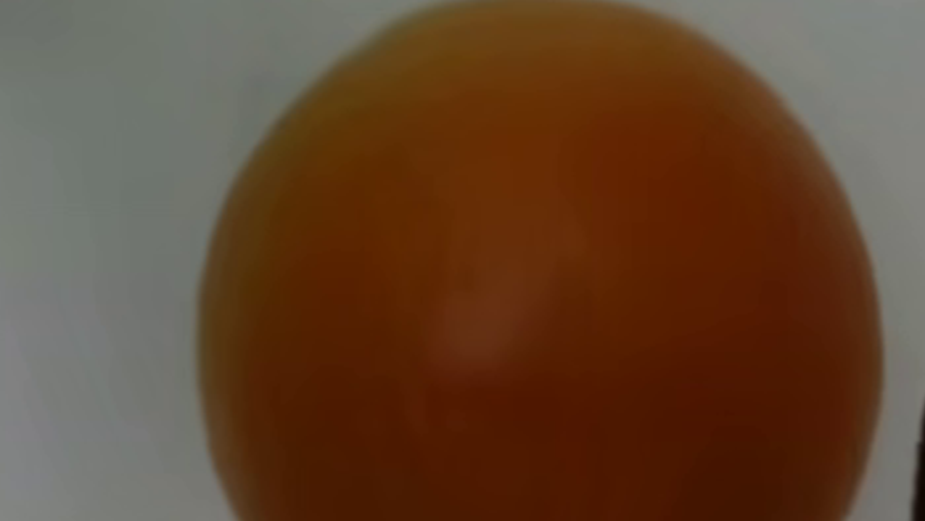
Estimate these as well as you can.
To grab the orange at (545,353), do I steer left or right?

right

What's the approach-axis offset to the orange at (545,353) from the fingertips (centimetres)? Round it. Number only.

2

